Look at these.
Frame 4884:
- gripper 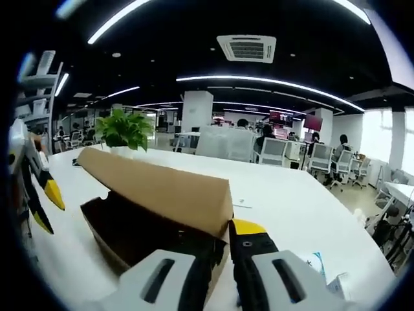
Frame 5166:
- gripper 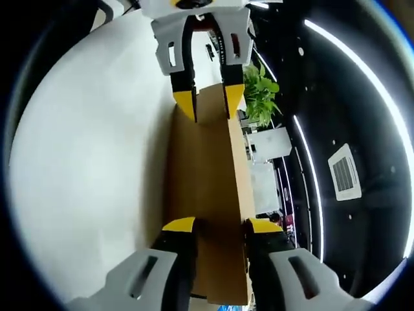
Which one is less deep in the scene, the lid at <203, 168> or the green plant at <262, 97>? The lid at <203, 168> and the green plant at <262, 97> differ in depth, and the closer of them is the lid.
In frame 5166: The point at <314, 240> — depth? Seen from the camera, the point at <314, 240> lies at a depth of 302.4 centimeters.
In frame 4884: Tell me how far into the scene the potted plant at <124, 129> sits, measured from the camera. The estimated depth of the potted plant at <124, 129> from the camera is 57.6 centimeters.
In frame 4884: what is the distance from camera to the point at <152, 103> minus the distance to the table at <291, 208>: The front-to-back separation from the table at <291, 208> back to the point at <152, 103> is 453.4 centimeters.
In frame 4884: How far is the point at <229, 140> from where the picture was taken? Judging by eye, the point at <229, 140> is 112.5 centimeters from the camera.
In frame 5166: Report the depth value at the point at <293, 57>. Judging by eye, the point at <293, 57> is 247.9 centimeters from the camera.
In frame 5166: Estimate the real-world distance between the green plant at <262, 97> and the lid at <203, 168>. The distance of the green plant at <262, 97> from the lid at <203, 168> is about 68.7 centimeters.
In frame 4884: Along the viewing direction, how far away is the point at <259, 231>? The z-distance from the camera to the point at <259, 231> is 8.4 centimeters.
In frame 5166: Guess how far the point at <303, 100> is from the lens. From the lens, the point at <303, 100> is about 291.9 centimeters away.
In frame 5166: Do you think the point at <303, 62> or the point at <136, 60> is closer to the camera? Comparing the point at <303, 62> and the point at <136, 60>, the smaller distance from the camera belongs to the point at <136, 60>.
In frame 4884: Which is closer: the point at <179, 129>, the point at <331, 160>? Between the point at <179, 129> and the point at <331, 160>, the one more in the foreground is the point at <331, 160>.
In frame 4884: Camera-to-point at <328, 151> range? The point at <328, 151> appears at a camera distance of 206.8 centimeters.
